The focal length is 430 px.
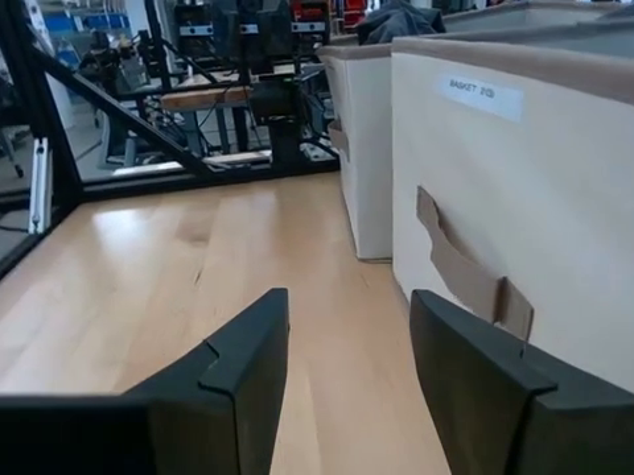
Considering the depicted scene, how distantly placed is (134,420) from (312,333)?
33.4cm

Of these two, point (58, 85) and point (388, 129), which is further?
point (58, 85)

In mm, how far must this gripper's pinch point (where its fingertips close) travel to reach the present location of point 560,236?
88

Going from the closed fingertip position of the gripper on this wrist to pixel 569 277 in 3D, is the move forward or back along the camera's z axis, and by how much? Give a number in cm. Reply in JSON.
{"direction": "forward", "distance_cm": 3.9}

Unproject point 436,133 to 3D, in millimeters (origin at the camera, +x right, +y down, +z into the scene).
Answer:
(71, -62, 255)

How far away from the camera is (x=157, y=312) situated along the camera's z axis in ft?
1.347

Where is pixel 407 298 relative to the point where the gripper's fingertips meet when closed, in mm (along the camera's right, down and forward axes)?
(73, 37, 280)

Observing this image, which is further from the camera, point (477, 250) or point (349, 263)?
point (349, 263)

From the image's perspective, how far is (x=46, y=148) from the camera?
0.666 metres

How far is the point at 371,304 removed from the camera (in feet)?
1.275

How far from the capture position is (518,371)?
0.208 feet

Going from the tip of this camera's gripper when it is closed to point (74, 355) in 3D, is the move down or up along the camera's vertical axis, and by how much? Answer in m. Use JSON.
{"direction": "down", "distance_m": 0.083}

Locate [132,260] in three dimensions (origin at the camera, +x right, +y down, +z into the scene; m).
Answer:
(-0.223, 0.028, 0.515)

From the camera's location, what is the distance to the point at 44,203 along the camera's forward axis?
2.094 feet

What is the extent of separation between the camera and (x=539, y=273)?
0.167m

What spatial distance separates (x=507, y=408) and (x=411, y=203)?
0.275 m

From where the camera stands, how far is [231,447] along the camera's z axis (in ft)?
0.168

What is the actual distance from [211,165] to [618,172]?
2.226 feet

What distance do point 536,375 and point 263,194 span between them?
0.630 metres

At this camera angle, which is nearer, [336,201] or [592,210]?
[592,210]

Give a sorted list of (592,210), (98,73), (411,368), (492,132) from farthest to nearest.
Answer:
(98,73) → (411,368) → (492,132) → (592,210)

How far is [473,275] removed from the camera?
8.49 inches

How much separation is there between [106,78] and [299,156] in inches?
73.74

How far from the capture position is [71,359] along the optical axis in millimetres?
361

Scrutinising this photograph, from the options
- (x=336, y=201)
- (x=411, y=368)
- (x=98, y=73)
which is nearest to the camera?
(x=411, y=368)

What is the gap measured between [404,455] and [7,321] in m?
0.405

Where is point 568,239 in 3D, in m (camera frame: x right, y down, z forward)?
(0.085, 0.001, 0.145)
